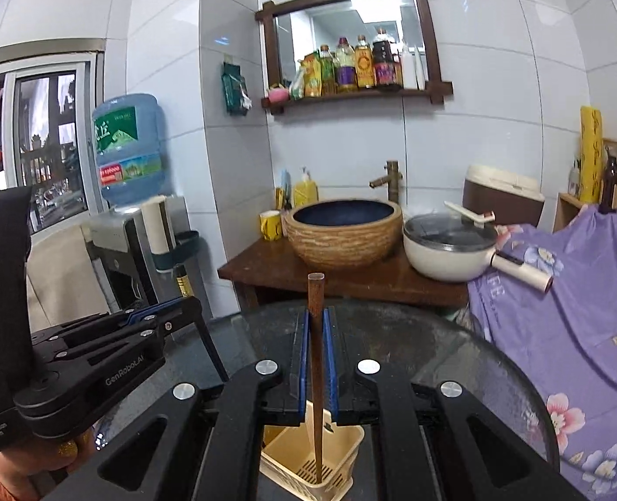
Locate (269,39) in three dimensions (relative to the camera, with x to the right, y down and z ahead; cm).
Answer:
(-18.1, -93.2, 91.0)

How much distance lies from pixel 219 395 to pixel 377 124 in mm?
1074

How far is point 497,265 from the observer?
0.557 meters

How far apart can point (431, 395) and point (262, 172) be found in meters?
1.146

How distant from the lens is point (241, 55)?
0.867 m

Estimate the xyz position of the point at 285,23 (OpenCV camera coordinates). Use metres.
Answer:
(-0.109, -1.018, 0.882)

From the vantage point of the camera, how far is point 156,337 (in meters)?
0.113

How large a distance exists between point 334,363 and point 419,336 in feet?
1.629

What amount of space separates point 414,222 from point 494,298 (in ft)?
1.081

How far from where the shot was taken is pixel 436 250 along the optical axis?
61.6 centimetres

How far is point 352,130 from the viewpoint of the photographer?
99.6cm

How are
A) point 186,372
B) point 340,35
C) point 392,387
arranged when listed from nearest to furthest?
point 392,387, point 186,372, point 340,35

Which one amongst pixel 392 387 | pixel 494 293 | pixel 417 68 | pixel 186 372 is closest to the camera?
pixel 392 387

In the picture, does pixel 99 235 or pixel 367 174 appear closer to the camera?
pixel 99 235

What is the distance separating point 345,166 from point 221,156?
502mm

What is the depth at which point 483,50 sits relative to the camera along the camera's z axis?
0.645 m

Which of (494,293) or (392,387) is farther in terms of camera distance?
(494,293)

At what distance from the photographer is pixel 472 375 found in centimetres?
37.7

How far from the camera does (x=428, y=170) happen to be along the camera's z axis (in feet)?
3.100

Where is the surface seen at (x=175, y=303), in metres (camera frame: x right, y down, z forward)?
(-0.090, 0.036, 0.164)

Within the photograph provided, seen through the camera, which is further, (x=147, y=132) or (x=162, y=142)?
(x=162, y=142)

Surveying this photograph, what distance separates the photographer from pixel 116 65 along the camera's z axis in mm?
756

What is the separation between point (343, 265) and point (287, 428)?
0.583m
